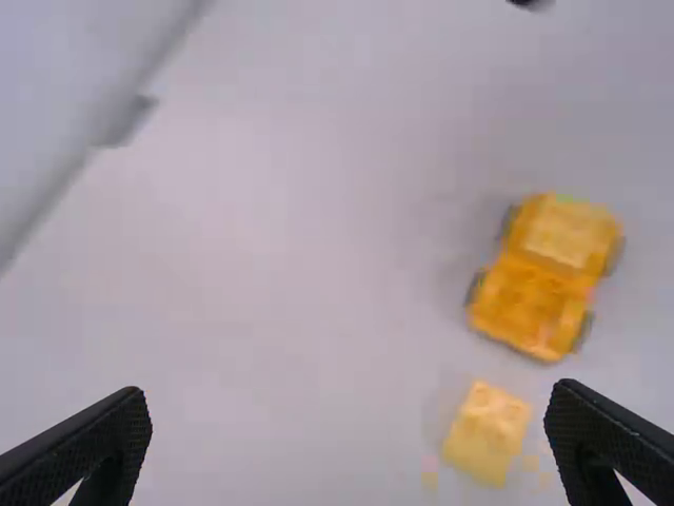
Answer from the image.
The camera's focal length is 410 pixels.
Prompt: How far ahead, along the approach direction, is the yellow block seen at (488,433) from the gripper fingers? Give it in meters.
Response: Approx. 0.080 meters.

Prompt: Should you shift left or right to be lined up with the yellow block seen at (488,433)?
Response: Right.

